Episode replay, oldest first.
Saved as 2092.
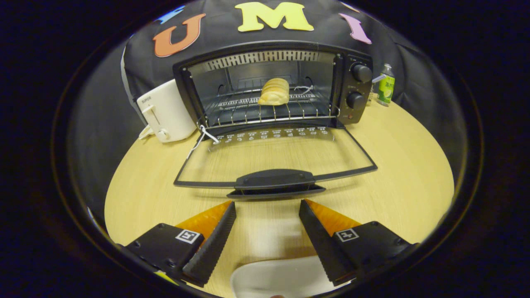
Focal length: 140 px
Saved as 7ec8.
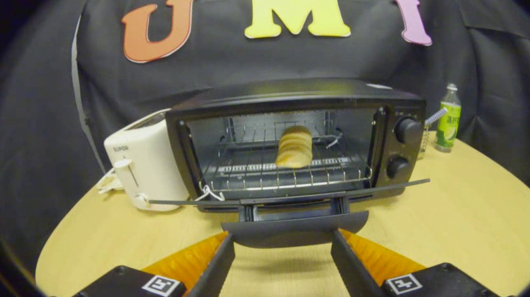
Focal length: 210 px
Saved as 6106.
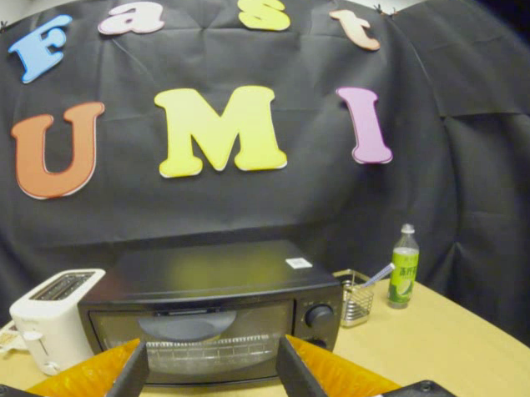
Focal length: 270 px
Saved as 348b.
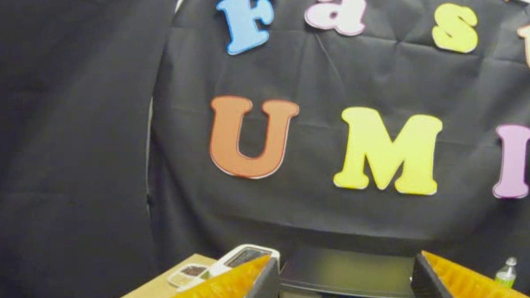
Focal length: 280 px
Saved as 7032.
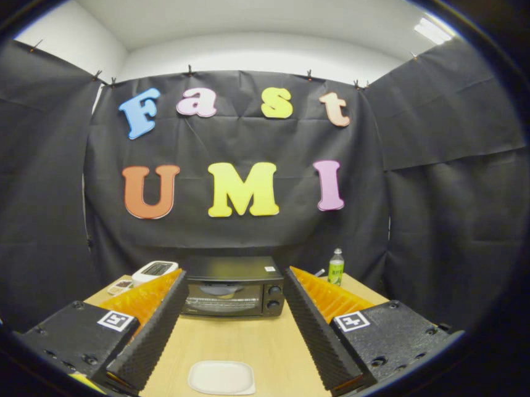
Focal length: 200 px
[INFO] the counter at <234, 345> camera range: 15.9 inches
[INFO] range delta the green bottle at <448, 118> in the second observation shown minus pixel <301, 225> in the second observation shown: 8.4 inches
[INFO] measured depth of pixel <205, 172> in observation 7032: 38.2 inches
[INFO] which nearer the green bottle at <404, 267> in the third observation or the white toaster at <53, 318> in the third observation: The white toaster
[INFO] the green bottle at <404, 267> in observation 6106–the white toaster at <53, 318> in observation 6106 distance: 24.8 inches
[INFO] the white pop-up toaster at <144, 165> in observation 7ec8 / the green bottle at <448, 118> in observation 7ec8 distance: 25.4 inches
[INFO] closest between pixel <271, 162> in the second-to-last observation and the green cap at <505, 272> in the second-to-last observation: The green cap at <505, 272> in the second-to-last observation
